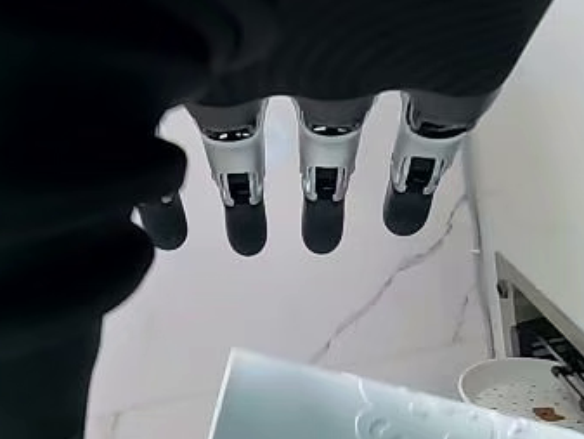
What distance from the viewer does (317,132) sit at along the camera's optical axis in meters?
0.157

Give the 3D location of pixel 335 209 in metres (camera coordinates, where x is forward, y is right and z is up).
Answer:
(0.192, 0.015, 0.003)

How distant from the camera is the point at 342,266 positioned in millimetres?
808

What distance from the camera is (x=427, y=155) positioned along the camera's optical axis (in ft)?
0.527

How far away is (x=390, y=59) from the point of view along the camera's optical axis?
10.0cm

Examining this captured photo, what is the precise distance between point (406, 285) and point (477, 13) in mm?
759

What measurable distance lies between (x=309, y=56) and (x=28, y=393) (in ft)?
0.222

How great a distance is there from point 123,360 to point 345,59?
76.0cm

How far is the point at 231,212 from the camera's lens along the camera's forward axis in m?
0.188

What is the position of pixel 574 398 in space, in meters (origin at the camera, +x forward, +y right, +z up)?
(0.528, 0.278, -0.176)

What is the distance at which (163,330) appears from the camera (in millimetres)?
774

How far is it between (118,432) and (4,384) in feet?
2.694

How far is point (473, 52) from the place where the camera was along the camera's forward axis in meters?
0.099

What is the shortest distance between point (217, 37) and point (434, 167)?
10.5 cm

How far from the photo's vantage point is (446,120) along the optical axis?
5.44 inches

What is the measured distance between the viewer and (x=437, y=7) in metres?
0.087

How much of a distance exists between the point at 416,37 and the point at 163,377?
30.15 inches

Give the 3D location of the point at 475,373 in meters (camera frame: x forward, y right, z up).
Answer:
(0.583, 0.200, -0.168)
